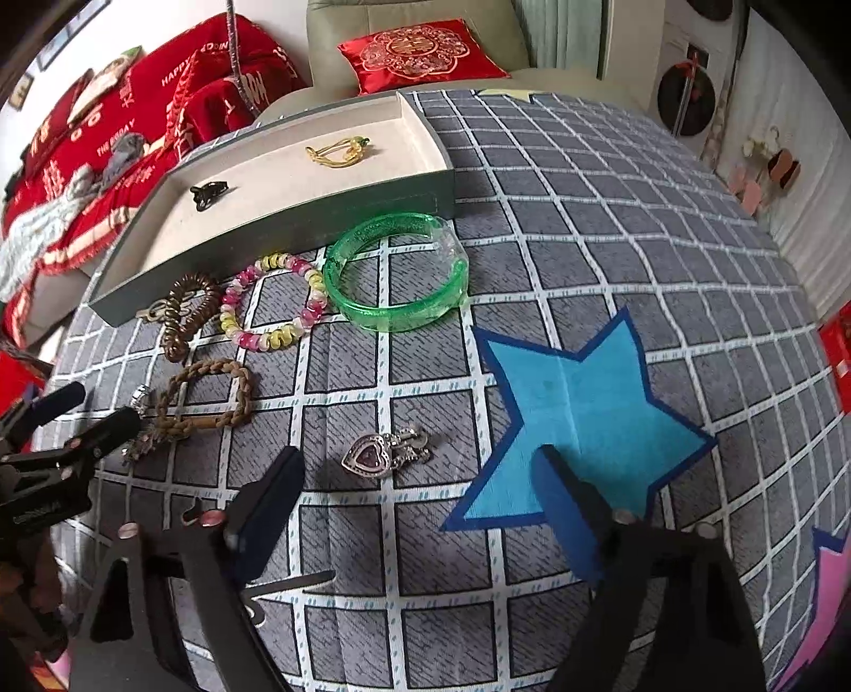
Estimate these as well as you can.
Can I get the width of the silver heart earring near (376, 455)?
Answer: 0.6 in.
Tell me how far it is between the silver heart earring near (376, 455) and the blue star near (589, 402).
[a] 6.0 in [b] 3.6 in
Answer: b
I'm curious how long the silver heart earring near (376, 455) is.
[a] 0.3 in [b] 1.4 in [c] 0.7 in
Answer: b
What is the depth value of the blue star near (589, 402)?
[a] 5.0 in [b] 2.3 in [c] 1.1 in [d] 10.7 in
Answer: a
